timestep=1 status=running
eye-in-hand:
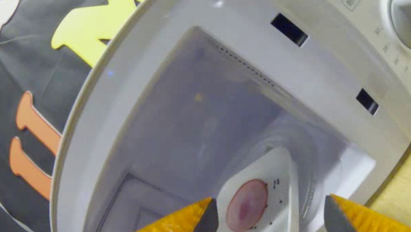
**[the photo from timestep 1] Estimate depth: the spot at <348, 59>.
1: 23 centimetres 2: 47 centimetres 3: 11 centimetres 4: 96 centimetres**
3

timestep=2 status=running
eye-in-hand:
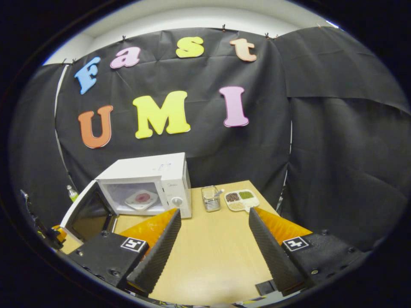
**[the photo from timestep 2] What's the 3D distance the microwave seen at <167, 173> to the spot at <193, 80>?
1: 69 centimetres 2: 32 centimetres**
1

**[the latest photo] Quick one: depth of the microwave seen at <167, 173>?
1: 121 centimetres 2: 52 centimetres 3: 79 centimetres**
2

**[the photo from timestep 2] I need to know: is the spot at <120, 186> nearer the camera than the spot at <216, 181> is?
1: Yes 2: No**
1

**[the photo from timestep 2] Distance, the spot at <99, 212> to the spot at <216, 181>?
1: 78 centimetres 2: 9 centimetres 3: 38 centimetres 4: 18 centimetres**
1

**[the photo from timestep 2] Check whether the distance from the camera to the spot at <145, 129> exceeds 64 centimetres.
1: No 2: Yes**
2

